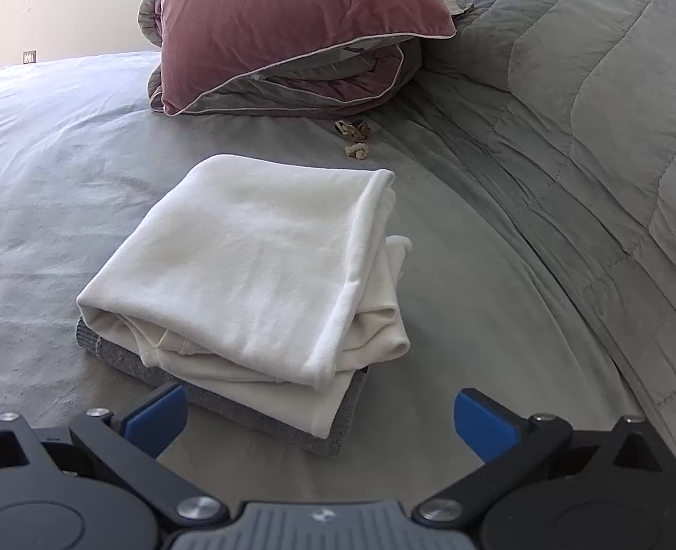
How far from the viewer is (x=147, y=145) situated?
19.61 inches

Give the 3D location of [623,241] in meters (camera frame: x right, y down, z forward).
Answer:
(0.283, -0.035, 0.336)

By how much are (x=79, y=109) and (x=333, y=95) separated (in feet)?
1.526

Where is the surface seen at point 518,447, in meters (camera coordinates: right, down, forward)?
(0.037, 0.035, 0.073)

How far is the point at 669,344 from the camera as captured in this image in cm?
26.6

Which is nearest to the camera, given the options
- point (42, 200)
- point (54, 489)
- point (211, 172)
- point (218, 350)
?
point (54, 489)

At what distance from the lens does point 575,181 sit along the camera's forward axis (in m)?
0.398

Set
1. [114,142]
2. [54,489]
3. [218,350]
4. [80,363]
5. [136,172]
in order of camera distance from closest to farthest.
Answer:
1. [54,489]
2. [218,350]
3. [80,363]
4. [136,172]
5. [114,142]

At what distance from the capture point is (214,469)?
0.195 metres

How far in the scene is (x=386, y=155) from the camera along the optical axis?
1.927ft

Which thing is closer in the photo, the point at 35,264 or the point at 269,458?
the point at 269,458

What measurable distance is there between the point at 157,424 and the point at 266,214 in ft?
0.567

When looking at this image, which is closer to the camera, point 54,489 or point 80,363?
point 54,489

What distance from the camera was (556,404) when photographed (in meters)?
0.261

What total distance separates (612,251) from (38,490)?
0.442 meters

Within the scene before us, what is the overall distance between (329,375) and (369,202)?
0.376 ft

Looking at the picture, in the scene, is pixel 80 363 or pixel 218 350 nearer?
pixel 218 350

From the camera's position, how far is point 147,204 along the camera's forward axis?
376mm

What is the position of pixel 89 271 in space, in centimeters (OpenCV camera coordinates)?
(-19.6, -0.4, 28.5)

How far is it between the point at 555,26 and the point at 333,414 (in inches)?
20.98

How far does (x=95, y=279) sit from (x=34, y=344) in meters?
0.076

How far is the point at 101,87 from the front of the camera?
729mm

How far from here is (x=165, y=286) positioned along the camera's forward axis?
214 millimetres
